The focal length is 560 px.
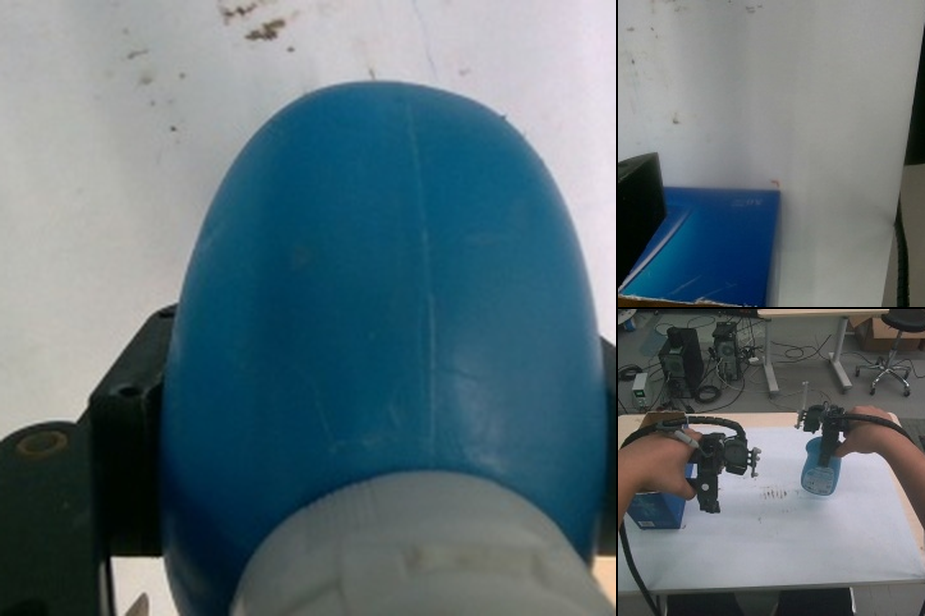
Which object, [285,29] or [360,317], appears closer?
[360,317]

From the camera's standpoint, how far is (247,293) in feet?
0.24

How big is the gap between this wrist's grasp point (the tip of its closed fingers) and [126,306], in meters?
0.17

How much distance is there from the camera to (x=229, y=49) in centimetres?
22.8

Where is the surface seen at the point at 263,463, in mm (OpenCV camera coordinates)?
(-5, 19, 67)

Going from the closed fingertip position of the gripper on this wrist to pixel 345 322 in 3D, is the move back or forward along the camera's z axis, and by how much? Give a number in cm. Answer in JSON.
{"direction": "back", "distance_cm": 4.3}

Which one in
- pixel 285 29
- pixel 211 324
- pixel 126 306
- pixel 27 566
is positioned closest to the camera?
pixel 27 566

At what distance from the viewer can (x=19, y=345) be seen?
0.26m

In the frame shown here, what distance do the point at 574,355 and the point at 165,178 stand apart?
8.02 inches

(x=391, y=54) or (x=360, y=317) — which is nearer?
(x=360, y=317)

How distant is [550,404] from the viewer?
72 millimetres

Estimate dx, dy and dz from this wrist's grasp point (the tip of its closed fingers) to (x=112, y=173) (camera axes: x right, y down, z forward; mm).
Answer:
(-93, -67, 129)

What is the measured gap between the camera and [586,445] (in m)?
0.07

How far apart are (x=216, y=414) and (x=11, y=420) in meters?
0.25

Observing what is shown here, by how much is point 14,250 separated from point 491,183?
0.23 m

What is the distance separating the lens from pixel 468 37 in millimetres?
231

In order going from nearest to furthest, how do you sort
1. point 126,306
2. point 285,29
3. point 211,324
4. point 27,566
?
point 27,566
point 211,324
point 285,29
point 126,306

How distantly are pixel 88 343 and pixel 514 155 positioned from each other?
22.9cm

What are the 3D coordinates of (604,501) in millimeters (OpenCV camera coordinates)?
(42, 28, 80)

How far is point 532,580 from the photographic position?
0.166ft

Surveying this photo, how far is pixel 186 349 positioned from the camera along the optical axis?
0.08 metres

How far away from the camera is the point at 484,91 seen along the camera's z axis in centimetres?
23.8

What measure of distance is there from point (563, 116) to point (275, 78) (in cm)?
12.6

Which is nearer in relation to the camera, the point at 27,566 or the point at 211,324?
the point at 27,566

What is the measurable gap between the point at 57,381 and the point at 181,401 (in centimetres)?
22.1

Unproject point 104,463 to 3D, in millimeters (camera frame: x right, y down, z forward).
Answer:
(-30, 23, 80)

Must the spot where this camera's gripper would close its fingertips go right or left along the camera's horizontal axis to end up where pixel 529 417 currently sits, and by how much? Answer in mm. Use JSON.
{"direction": "right", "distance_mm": 20}
